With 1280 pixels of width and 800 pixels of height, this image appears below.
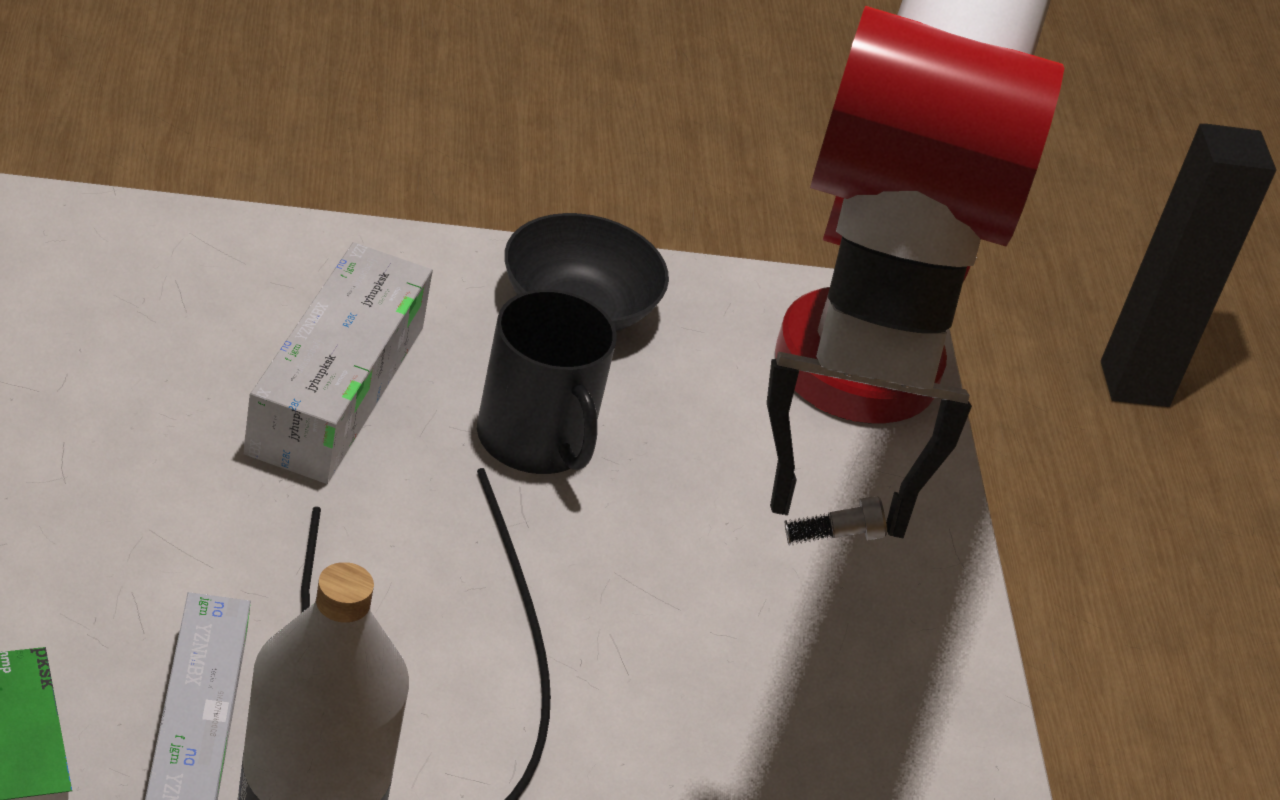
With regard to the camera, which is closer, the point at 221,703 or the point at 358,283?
the point at 221,703

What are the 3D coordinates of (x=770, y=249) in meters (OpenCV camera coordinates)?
(0.180, -0.208, 3.372)

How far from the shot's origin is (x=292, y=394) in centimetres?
179.2

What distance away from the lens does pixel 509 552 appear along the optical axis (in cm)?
179.6

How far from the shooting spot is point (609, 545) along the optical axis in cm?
182.8

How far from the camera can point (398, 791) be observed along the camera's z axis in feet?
5.322

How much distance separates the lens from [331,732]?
4.421 feet

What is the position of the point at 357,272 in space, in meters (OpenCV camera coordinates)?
(-0.221, -0.100, 1.907)

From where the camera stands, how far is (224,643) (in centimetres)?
164.0

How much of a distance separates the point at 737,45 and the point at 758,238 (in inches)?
18.53

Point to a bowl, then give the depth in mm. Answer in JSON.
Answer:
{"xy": [589, 263], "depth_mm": 2052}

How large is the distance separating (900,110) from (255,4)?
2.399m

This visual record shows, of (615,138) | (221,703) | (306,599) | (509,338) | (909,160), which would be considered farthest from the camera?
(615,138)

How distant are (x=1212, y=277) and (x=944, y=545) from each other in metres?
1.351

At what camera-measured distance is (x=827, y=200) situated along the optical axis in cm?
348.1

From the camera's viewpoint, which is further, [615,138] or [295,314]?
[615,138]

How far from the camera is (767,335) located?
6.705 ft

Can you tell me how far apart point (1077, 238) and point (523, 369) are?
1.876 m
